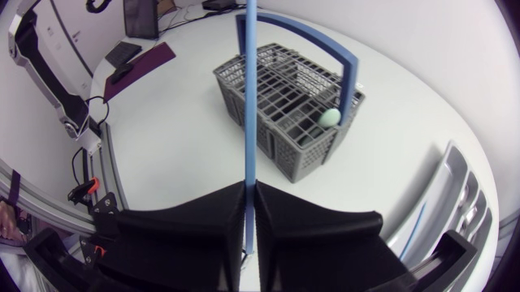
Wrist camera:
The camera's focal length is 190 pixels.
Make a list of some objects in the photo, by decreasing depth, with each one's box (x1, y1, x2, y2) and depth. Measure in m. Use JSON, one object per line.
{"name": "black monitor", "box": [124, 0, 158, 39], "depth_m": 0.767}
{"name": "black keyboard", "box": [105, 41, 142, 68], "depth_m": 0.762}
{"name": "dark red desk mat", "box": [104, 42, 176, 102], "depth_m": 0.648}
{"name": "black computer mouse", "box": [110, 63, 133, 84], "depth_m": 0.599}
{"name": "gray cutlery basket", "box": [214, 43, 365, 182], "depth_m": 0.253}

